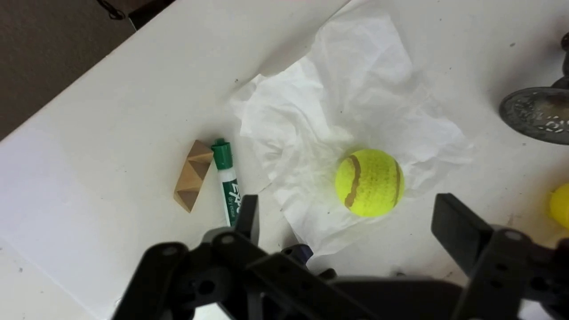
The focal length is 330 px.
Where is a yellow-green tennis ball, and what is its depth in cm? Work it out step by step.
Pixel: (370, 182)
Endpoints: (334, 183), (403, 183)
Apparent size = 403 − 334 = 69 px
True size ≈ 6.0 cm
Distance from the camera = focal length × true size / apparent size = 330 × 6.0 / 69 = 28.7 cm
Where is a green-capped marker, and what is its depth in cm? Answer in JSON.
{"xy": [229, 191], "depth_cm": 30.5}
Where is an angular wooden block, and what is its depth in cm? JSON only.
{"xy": [192, 178], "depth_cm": 29.5}
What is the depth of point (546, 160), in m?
0.356
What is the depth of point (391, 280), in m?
0.096
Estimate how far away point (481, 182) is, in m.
0.353
